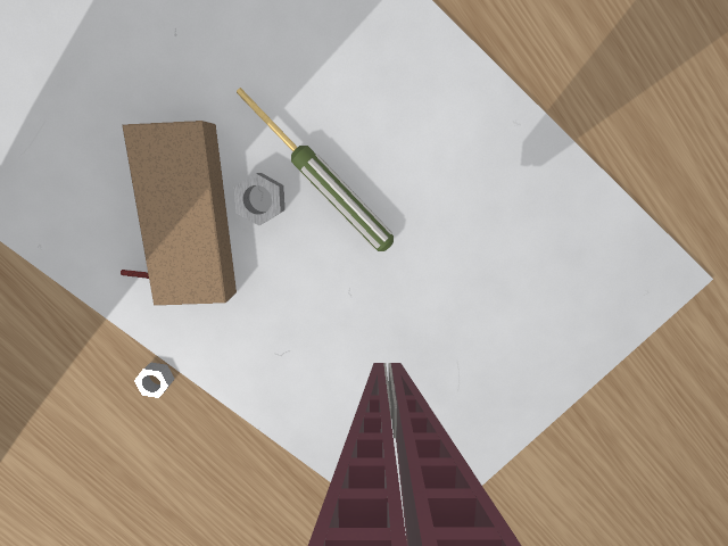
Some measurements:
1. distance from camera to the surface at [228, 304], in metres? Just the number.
0.273
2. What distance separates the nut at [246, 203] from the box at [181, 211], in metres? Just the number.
0.035
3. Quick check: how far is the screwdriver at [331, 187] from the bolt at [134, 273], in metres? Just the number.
0.136
